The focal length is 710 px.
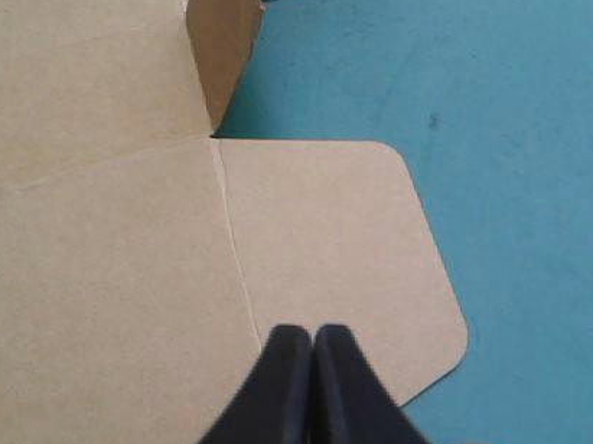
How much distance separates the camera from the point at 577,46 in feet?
1.350

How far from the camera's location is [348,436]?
0.279ft

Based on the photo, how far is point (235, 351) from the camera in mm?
348

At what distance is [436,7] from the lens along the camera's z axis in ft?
1.408

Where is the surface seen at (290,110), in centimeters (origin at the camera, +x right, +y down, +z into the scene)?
(-0.3, -6.4, 40.5)

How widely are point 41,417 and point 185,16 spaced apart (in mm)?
245

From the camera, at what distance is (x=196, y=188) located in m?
0.386

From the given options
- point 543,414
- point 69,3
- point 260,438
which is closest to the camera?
point 260,438

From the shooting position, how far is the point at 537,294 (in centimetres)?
35.2

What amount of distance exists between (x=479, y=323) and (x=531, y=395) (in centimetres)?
3.9

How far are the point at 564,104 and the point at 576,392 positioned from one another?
0.521ft

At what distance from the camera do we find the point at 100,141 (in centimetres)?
40.2

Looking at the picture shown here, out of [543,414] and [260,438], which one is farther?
[543,414]

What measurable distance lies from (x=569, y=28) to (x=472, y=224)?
5.65 inches

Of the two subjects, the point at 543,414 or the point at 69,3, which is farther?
the point at 69,3

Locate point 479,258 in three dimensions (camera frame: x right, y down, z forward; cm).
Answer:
(9.3, 1.8, 36.1)

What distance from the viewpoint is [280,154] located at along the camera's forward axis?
1.286ft

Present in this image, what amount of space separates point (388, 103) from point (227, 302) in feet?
0.477

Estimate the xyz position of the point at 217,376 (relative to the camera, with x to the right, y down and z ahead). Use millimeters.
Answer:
(-38, 73, 343)

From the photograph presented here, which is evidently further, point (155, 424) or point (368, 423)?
point (155, 424)

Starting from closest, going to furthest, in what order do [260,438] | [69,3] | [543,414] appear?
[260,438] < [543,414] < [69,3]

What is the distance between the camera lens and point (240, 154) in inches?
15.49

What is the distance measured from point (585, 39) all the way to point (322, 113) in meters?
0.160
